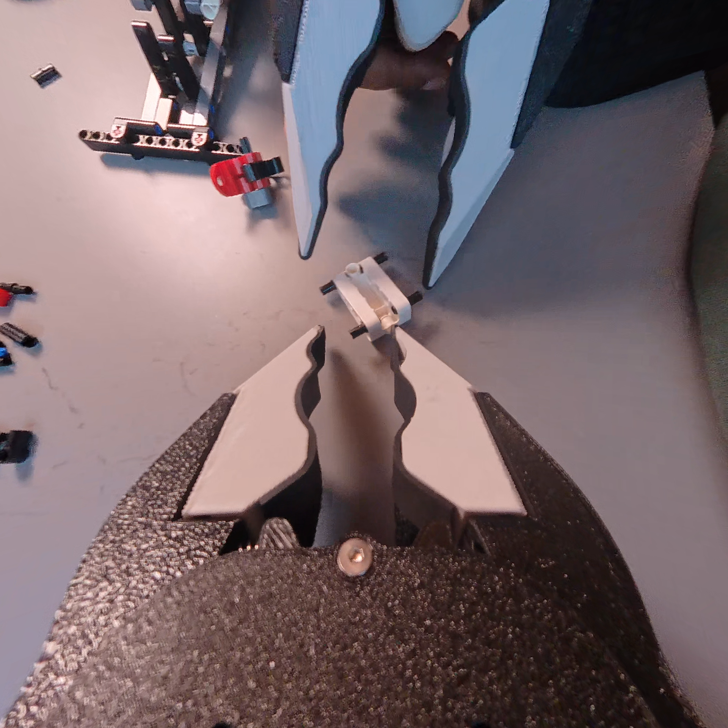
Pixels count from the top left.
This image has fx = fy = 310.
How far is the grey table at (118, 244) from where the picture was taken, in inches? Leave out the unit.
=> 6.9
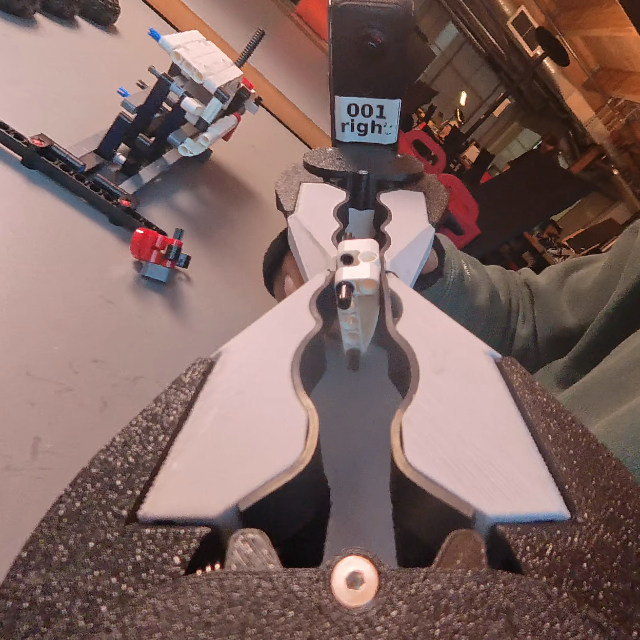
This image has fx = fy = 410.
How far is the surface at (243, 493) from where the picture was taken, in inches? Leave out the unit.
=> 2.7
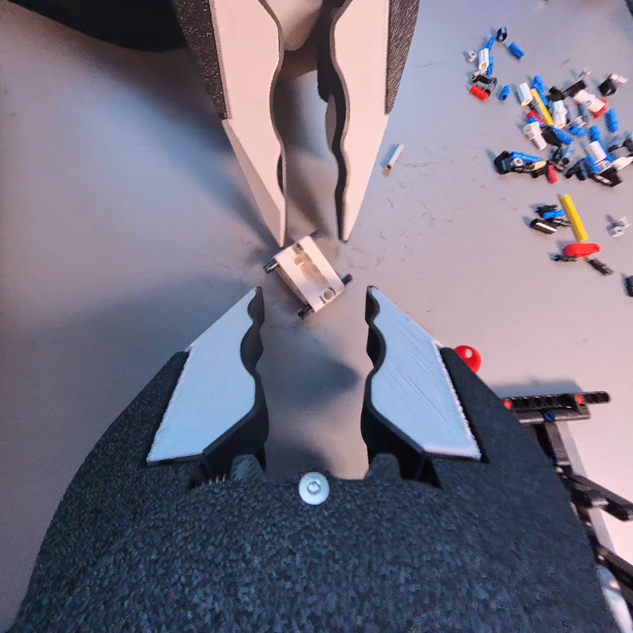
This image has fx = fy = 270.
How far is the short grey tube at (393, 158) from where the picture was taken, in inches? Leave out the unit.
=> 7.5
